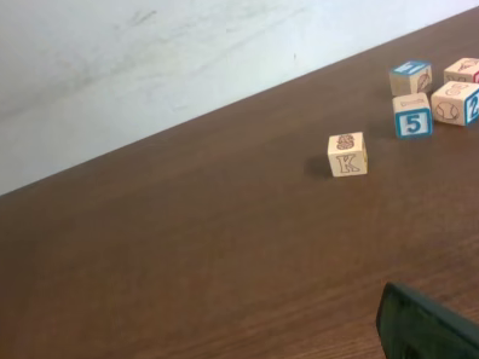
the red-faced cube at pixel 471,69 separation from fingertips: 422 mm.
